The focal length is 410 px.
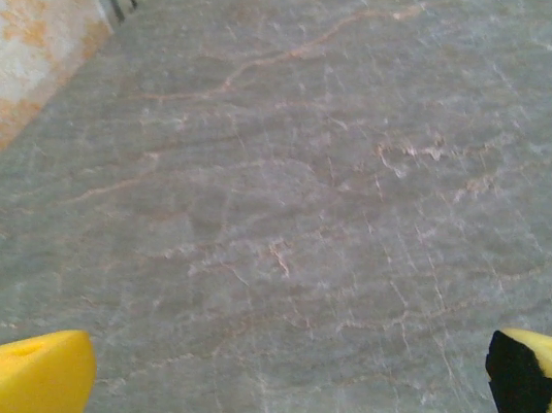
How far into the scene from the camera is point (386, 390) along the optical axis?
15.9 cm

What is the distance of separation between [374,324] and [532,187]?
0.377 ft

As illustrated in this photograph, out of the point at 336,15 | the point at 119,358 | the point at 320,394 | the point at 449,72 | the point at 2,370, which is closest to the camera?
the point at 2,370

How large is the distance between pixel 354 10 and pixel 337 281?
269mm

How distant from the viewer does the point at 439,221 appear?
204 millimetres

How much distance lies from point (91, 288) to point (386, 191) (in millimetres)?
164

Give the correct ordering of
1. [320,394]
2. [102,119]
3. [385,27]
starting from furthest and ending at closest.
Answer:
[385,27], [102,119], [320,394]

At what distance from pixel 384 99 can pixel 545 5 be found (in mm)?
173

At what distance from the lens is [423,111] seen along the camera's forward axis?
0.26 meters

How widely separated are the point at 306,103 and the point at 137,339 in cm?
18.3

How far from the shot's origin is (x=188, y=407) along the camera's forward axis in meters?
0.17

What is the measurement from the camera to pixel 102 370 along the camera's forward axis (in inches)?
7.14

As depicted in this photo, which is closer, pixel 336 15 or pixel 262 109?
pixel 262 109

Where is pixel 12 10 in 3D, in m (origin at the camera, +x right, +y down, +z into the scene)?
(-0.224, -0.167, 0.343)

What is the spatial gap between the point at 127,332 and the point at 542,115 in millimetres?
262

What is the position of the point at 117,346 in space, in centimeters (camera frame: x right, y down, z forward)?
(-7.3, 6.5, 18.8)

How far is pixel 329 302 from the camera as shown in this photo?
186 millimetres

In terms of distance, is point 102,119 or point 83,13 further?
point 83,13

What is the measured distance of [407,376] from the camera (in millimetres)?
161

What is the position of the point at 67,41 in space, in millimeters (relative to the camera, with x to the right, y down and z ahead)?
(-202, -160, 392)

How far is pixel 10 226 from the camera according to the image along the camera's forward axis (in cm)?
24.7

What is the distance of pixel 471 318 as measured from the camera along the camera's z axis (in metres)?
0.17

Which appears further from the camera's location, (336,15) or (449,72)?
(336,15)
